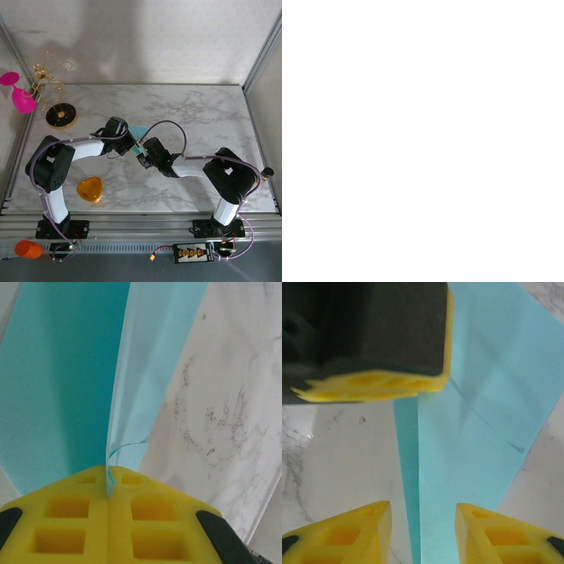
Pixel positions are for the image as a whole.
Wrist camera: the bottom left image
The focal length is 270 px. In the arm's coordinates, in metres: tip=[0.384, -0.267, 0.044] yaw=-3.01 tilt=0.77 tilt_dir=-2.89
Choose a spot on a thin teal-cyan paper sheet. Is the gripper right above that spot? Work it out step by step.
Thin teal-cyan paper sheet: at (51, 355)
Going straight down, the gripper lands at: (61, 445)
Error right in the image: about -0.001 m
Error up in the image: about 0.038 m
Image right, in the arm's axes = (cos(yaw), sin(yaw)) = (cos(-3.01), sin(-3.01)) = (-0.991, -0.131)
Image up, in the arm's axes = (-sin(yaw), cos(yaw)) = (0.131, -0.991)
Move = error right * image right + error up * image up = -0.001 * (-0.991, -0.131) + 0.038 * (0.131, -0.991) = (0.006, -0.038) m
Target = tip + move = (0.384, -0.267) + (0.006, -0.038) = (0.390, -0.305) m
Distance to move = sqrt(0.006^2 + (-0.038)^2) = 0.038 m
Lined up (within 0.02 m)? 0.038 >= 0.02, so no
